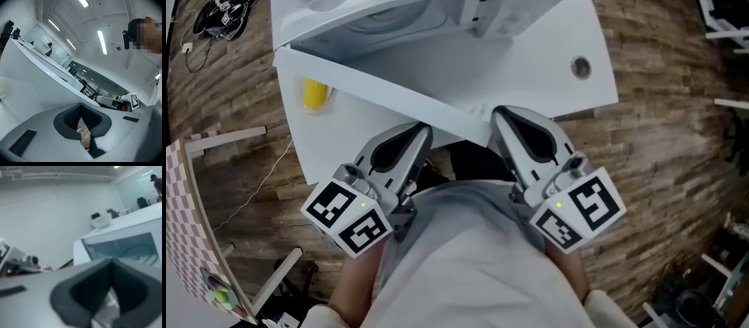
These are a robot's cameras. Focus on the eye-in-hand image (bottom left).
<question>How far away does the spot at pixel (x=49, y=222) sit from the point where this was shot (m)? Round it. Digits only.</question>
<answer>3.1</answer>
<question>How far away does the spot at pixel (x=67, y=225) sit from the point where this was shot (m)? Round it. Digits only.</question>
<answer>3.4</answer>
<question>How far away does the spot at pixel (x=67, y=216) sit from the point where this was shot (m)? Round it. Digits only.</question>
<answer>3.4</answer>
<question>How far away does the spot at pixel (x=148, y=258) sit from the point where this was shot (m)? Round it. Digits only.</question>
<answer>0.4</answer>
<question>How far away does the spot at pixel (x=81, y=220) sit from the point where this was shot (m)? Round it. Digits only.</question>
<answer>3.7</answer>
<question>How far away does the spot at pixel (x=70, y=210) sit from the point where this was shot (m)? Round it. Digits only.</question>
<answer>3.5</answer>
